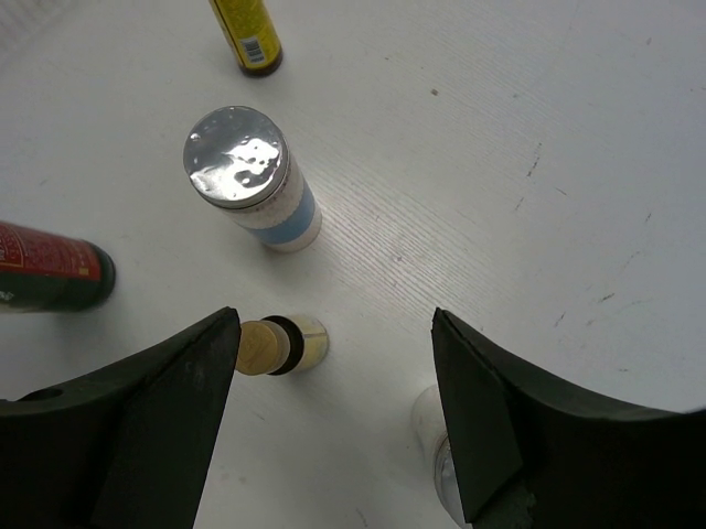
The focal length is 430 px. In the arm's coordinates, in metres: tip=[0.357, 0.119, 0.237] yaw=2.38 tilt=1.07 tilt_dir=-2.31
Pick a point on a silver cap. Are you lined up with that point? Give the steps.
Silver cap: pixel (236, 154)
Where the gripper would land if lowered vertically: (359, 338)
Gap right in the picture ≈ -0.062 m
Gap up in the picture ≈ 0.096 m
Picture right, in the arm's axes = (cos(yaw), sin(yaw)) = (cos(2.38), sin(2.38)) = (-0.724, 0.690)
Picture up, in the arm's axes = (-sin(yaw), cos(yaw)) = (-0.690, -0.724)
Move = gap right * picture right + gap up * picture up = -0.062 * (-0.724, 0.690) + 0.096 * (-0.690, -0.724) = (-0.021, -0.112) m
New position = tip + move = (0.357, 0.119) + (-0.021, -0.112) = (0.336, 0.007) m
Length of the move = sqrt((-0.021)^2 + (-0.112)^2) = 0.114 m
Lined up (within 0.02 m)? 0.114 >= 0.02, so no
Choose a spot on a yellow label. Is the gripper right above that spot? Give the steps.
Yellow label: pixel (244, 19)
Where the gripper would land if lowered vertically: (359, 338)
Gap right in the picture ≈ -0.088 m
Gap up in the picture ≈ 0.245 m
Picture right, in the arm's axes = (cos(yaw), sin(yaw)) = (cos(2.38), sin(2.38)) = (-0.724, 0.690)
Picture up, in the arm's axes = (-sin(yaw), cos(yaw)) = (-0.690, -0.724)
Move = gap right * picture right + gap up * picture up = -0.088 * (-0.724, 0.690) + 0.245 * (-0.690, -0.724) = (-0.105, -0.238) m
New position = tip + move = (0.357, 0.119) + (-0.105, -0.238) = (0.252, -0.119) m
Length of the move = sqrt((-0.105)^2 + (-0.238)^2) = 0.260 m
Lined up (within 0.02 m)? 0.260 >= 0.02, so no
